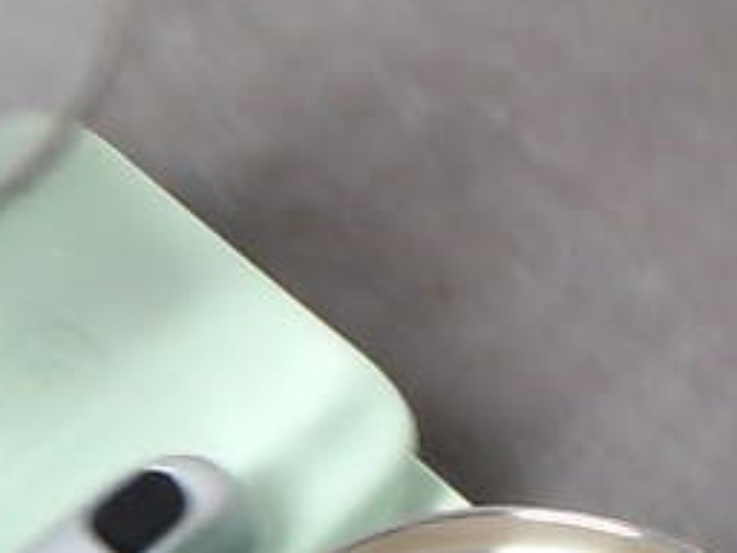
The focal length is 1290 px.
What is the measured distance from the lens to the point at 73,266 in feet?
1.16

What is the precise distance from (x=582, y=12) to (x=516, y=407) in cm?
19.7

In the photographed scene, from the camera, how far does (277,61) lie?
53.0cm

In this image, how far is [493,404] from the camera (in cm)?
44.4

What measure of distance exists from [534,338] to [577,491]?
61 mm

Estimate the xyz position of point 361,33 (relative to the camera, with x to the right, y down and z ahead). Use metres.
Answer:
(-0.003, -0.099, 0.544)

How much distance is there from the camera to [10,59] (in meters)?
0.52

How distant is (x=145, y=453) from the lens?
320 mm

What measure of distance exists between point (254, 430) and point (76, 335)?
5.5cm

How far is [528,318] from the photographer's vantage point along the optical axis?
1.531 feet

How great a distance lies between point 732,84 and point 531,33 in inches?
3.29

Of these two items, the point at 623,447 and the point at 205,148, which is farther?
the point at 205,148

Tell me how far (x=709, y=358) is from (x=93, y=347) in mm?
230

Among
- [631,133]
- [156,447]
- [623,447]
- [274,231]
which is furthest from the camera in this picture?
[631,133]

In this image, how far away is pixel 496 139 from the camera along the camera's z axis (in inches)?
20.32

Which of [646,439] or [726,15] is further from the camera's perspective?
[726,15]

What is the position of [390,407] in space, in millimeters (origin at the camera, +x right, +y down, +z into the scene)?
(6, 35, 342)

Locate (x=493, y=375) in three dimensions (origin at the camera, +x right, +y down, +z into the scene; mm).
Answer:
(43, 35, 451)

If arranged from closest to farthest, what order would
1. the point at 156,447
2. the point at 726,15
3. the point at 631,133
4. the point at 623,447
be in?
the point at 156,447 < the point at 623,447 < the point at 631,133 < the point at 726,15

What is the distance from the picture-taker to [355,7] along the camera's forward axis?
1.812 ft

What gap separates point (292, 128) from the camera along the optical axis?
1.672ft

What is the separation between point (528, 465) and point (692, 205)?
13.4 cm

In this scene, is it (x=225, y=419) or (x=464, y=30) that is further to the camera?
(x=464, y=30)
